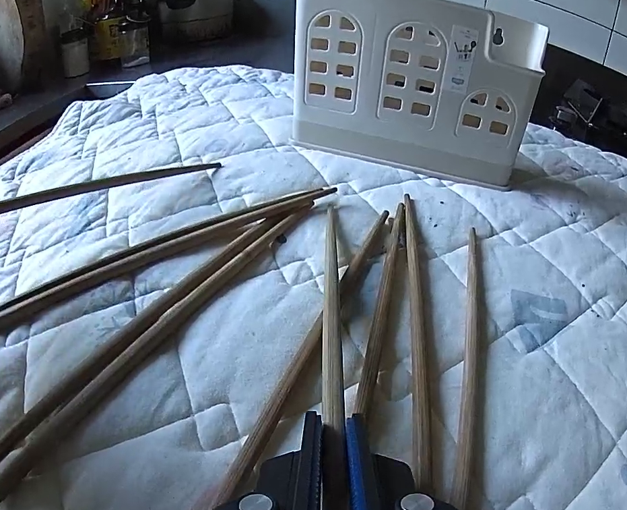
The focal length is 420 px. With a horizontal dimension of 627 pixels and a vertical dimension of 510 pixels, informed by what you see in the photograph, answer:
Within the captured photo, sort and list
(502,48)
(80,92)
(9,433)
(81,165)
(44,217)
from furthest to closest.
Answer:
1. (80,92)
2. (81,165)
3. (502,48)
4. (44,217)
5. (9,433)

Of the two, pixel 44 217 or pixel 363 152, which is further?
pixel 363 152

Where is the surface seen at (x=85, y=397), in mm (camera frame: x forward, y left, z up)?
(145, 95, -55)

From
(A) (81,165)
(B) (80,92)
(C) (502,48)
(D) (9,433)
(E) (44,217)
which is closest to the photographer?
(D) (9,433)

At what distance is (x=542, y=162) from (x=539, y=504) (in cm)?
35.6

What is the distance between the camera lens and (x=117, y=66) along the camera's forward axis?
0.781m

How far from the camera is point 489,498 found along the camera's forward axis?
4.91 inches

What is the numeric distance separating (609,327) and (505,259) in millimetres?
79

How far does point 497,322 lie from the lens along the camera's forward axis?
0.198 meters

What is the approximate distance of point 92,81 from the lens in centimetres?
69.9

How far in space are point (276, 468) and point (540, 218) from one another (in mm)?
283

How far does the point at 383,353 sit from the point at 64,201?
0.852 ft

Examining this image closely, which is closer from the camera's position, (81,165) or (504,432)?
(504,432)

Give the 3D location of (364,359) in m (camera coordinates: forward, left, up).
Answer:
(0.173, -0.022, -0.045)

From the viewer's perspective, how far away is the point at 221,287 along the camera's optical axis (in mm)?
206

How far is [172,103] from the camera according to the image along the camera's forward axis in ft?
1.477

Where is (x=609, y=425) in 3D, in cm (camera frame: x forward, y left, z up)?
(14.8, -14.1, -7.5)

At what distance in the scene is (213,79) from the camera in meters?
0.529

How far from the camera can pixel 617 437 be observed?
0.142 meters

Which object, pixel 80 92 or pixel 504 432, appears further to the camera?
pixel 80 92

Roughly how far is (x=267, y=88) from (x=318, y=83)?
21.0cm

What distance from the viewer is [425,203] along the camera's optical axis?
28.3 cm

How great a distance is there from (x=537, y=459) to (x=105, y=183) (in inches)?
12.59
